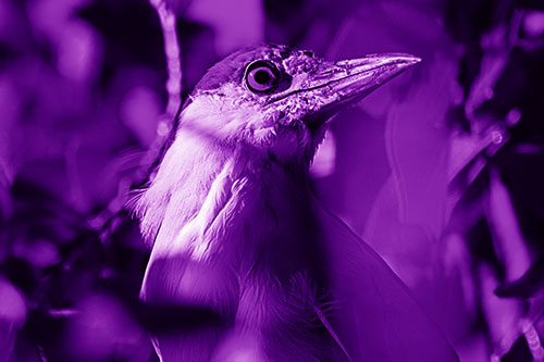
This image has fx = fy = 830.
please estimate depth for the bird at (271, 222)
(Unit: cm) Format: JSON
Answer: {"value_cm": 34}
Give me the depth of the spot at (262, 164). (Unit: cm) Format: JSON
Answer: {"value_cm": 35}
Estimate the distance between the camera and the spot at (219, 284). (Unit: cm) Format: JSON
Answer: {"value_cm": 33}
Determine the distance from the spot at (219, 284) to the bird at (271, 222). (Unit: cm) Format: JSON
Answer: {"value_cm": 3}
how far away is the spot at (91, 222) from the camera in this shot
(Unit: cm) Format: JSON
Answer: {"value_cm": 36}
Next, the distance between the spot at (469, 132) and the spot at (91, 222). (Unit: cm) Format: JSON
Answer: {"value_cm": 17}
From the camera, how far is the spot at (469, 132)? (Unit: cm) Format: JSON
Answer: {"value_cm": 38}
